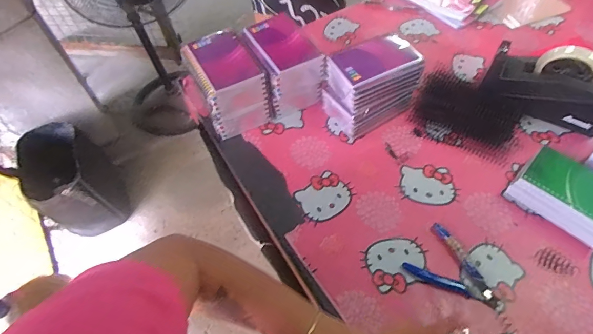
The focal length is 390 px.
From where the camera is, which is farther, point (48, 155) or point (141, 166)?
point (141, 166)

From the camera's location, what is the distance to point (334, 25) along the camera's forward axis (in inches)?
32.72

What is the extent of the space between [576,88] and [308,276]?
51.7 cm

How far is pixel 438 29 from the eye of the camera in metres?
0.807

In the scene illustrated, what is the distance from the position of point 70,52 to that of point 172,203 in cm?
107.9

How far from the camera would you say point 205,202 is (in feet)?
5.483

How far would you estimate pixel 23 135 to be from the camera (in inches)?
57.15

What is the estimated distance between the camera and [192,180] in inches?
68.39

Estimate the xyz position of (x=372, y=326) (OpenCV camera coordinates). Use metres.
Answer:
(0.096, 0.198, 0.490)

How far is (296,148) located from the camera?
653 mm

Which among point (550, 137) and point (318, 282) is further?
point (550, 137)

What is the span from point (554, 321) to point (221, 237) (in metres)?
1.250

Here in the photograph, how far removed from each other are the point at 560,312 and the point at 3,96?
5.343ft

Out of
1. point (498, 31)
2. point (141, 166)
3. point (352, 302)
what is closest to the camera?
point (352, 302)

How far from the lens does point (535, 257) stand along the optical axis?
52.5cm

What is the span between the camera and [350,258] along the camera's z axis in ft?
1.780

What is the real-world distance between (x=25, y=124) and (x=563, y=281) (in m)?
1.648

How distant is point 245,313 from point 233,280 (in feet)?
0.121

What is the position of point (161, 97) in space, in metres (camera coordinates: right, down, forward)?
(-0.682, -0.355, 1.986)

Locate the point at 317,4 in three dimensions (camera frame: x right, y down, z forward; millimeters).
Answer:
(63, -473, 1097)

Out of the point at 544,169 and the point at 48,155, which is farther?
the point at 48,155

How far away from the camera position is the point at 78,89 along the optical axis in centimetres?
141.7

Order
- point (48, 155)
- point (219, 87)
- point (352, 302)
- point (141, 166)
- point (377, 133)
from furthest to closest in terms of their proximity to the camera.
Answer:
point (141, 166) → point (48, 155) → point (377, 133) → point (219, 87) → point (352, 302)
